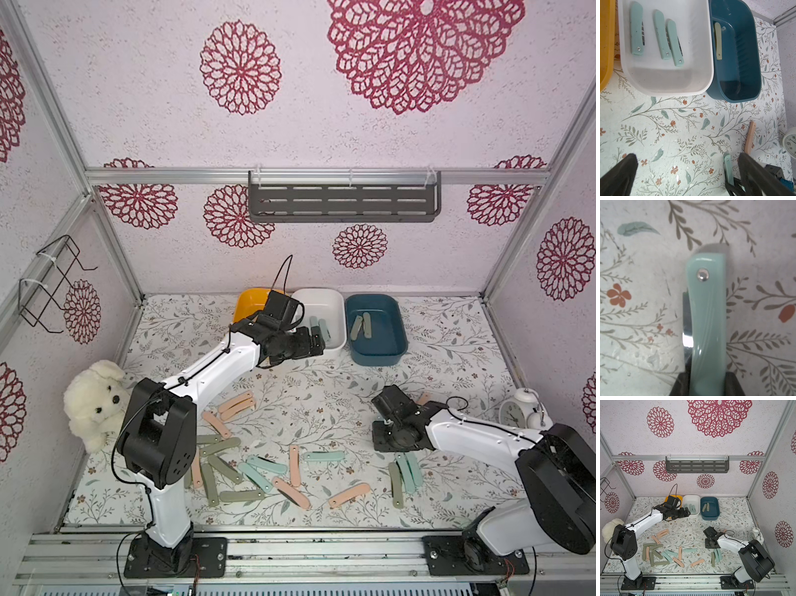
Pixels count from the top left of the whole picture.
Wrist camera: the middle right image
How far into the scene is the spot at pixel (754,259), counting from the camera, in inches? Estimated at 3.4 in.
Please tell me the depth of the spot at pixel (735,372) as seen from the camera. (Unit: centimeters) Around 9.8 cm.
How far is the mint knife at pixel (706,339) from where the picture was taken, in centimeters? Somewhere near 8.7 cm.
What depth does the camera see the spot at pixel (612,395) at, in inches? About 4.4 in from the camera.
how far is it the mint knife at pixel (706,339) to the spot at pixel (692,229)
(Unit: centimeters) Somewhere around 5.9 cm.
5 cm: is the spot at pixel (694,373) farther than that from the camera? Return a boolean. True
